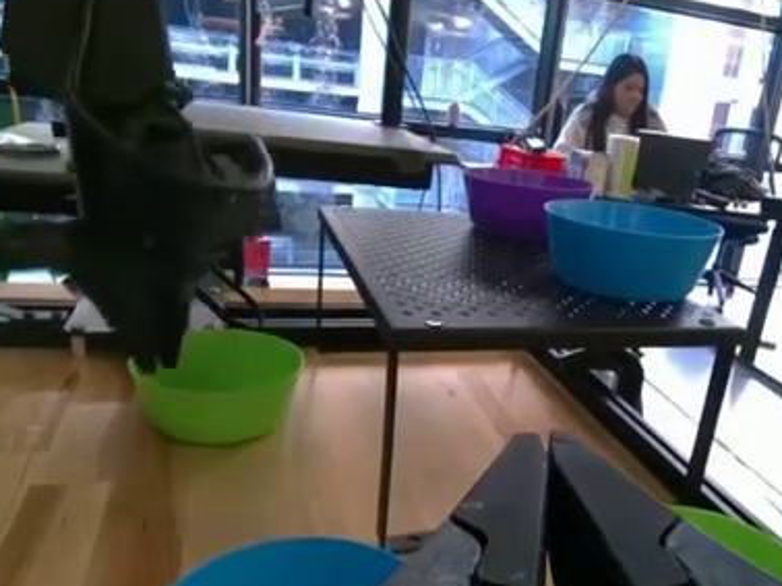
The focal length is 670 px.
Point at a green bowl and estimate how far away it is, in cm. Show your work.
Location: (214, 402)
Edges: (135, 387), (294, 387)
Size in pixels = 294 - 135 = 159 px
Physical size: about 10.5 cm
Distance = focal length * physical size / size in pixels = 670 * 10.5 / 159 = 44.2 cm
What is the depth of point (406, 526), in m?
0.410
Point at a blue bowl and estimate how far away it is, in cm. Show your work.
Location: (632, 249)
Edges: (549, 242), (707, 259)
Size in pixels = sqrt((707 - 549)^2 + (259 - 242)^2) = 159 px
Physical size: about 10.2 cm
Distance = focal length * physical size / size in pixels = 670 * 10.2 / 159 = 43.0 cm
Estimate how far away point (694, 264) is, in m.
0.427
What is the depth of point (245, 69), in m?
3.114
